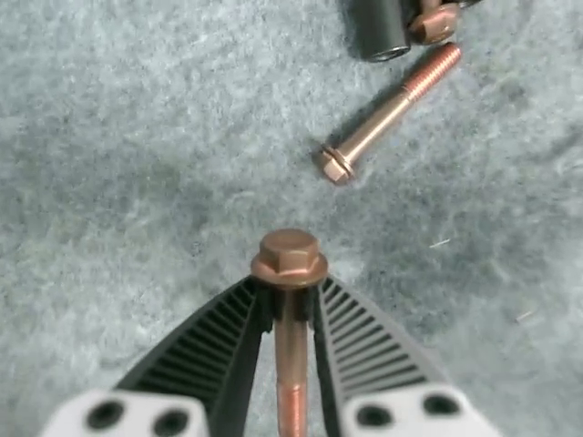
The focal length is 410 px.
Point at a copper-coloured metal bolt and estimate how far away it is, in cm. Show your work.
Location: (434, 26)
Edge pixels: (415, 19), (456, 26)
Apparent size = √((456 - 415)² + (26 - 19)²) = 42 px
True size ≈ 1.7 cm
Distance from the camera = focal length × true size / apparent size = 410 × 1.7 / 42 = 16.6 cm
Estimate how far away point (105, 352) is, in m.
0.205
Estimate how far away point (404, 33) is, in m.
0.165
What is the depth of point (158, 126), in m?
0.187
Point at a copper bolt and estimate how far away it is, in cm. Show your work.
Location: (337, 161)
Edge pixels: (325, 175), (447, 42)
Apparent size = √((447 - 325)² + (175 - 42)²) = 180 px
True size ≈ 7.5 cm
Distance from the camera = focal length × true size / apparent size = 410 × 7.5 / 180 = 17.1 cm
